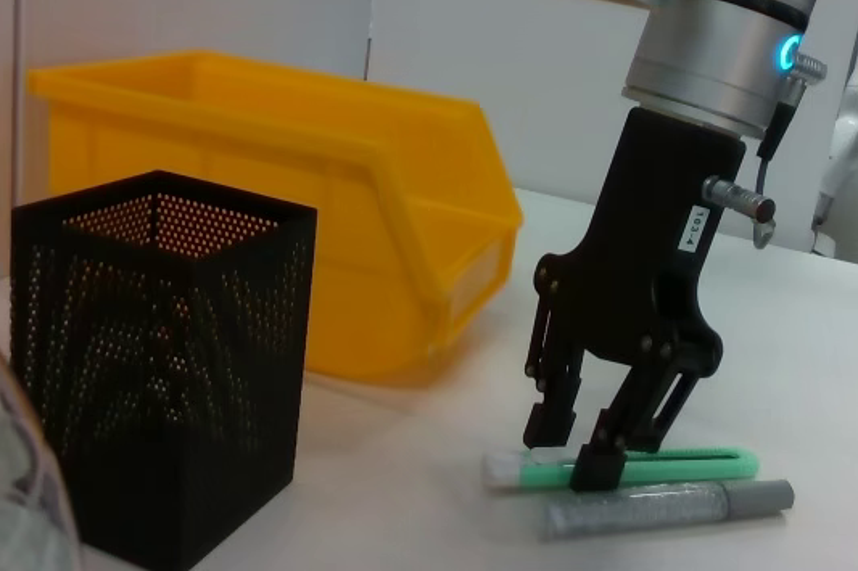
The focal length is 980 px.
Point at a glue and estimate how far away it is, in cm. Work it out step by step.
Pixel: (673, 507)
Endpoints: (666, 482), (670, 527)
Size in the image = sqrt((670 - 666)^2 + (527 - 482)^2) = 45 px
True size: about 1.7 cm
Distance from the camera = focal length * true size / size in the image = 980 * 1.7 / 45 = 37.0 cm
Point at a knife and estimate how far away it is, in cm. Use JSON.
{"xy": [673, 459], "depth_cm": 42.4}
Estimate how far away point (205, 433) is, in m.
0.314
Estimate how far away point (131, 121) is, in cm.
45.6
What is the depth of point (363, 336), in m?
0.452
